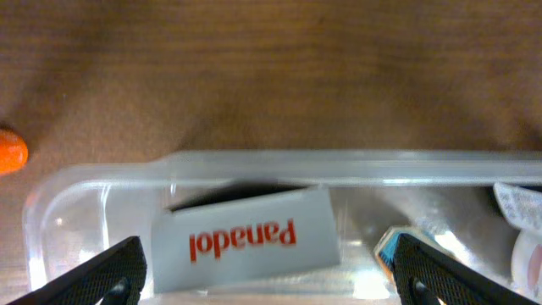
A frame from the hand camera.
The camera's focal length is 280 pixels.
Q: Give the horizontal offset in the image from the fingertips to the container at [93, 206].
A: left 12.6 cm
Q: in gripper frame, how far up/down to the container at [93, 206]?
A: down 4.7 cm
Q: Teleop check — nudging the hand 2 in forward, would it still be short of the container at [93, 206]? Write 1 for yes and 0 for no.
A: 1
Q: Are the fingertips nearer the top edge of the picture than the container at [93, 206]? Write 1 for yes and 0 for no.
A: 0
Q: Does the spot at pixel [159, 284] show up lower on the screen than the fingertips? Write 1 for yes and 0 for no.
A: 1
